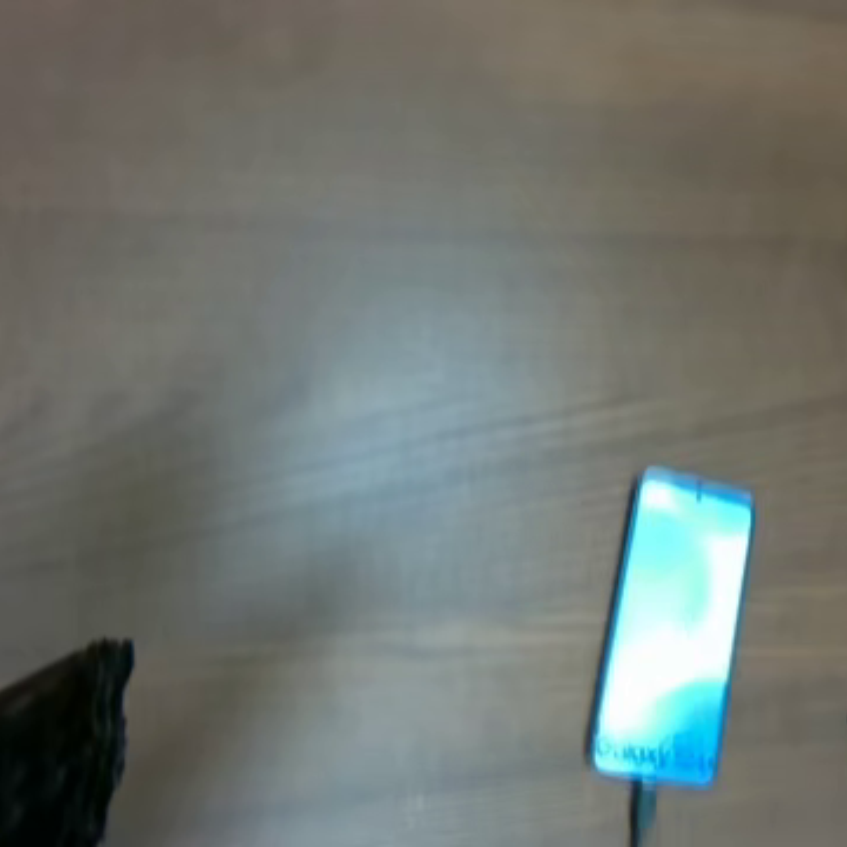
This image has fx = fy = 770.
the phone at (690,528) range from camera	425 mm
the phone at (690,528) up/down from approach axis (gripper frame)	Down 166 mm
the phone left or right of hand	Right
